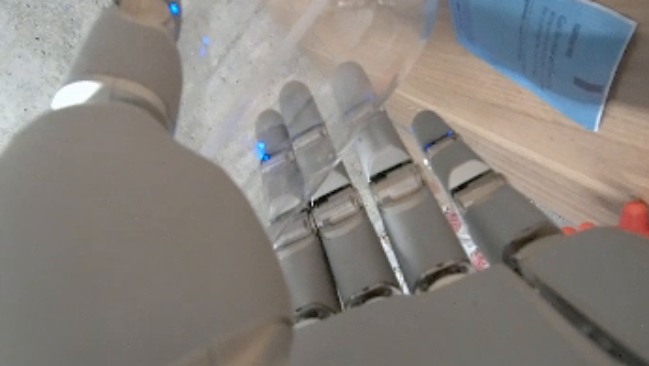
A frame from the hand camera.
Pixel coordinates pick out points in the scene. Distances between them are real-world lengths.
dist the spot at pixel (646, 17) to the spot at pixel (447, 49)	0.130 m
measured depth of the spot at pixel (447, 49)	0.252 m
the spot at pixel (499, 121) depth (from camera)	0.270 m
